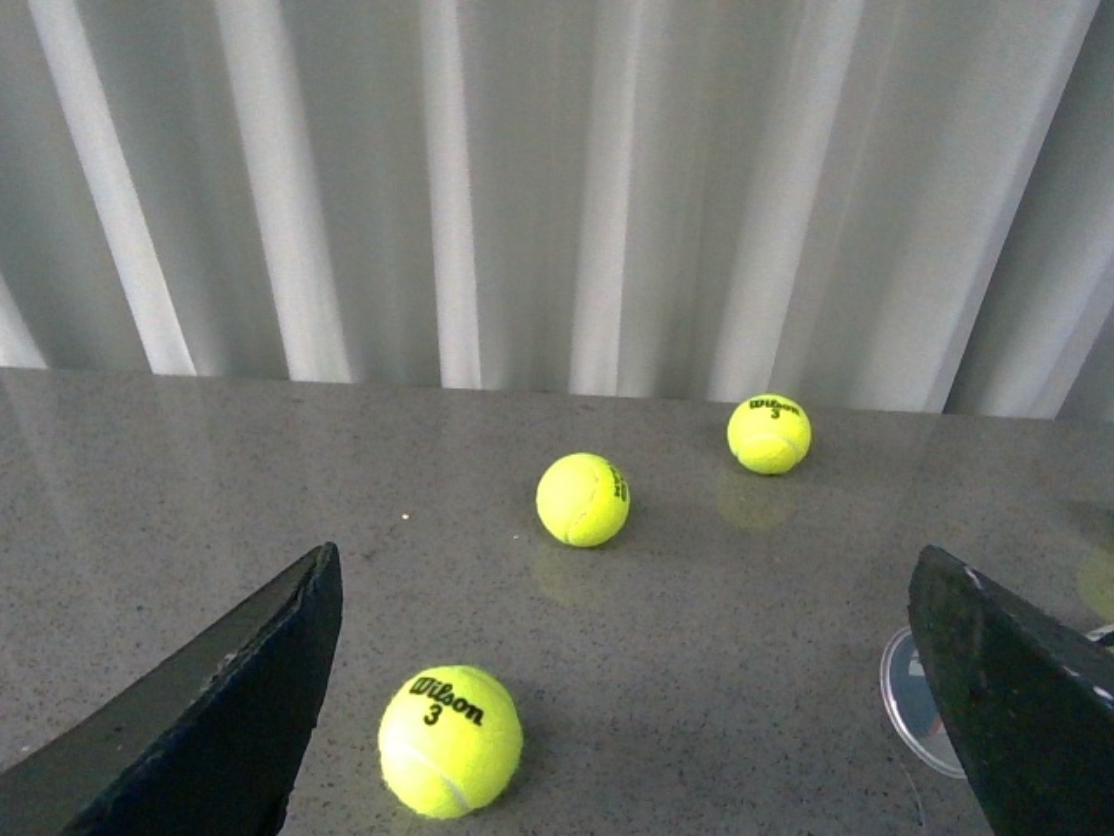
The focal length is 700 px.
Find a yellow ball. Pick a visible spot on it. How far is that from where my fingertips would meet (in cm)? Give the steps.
Where the fingertips would meet: pixel (617, 574), depth: about 10.2 cm
Yellow ball: pixel (449, 730), depth: about 31.2 cm
Forward = object depth - fingertip depth = 31.2 - 10.2 = 21.0 cm
Right of the fingertips: about -5.7 cm
Down from the fingertips: about 11.5 cm
Total distance = sqrt(forward^2 + right^2 + down^2) = sqrt(21.0^2 + (-5.7)^2 + 11.5^2) = 24.6 cm
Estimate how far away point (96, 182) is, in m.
0.597
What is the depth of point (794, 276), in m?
0.638
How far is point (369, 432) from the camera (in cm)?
62.5
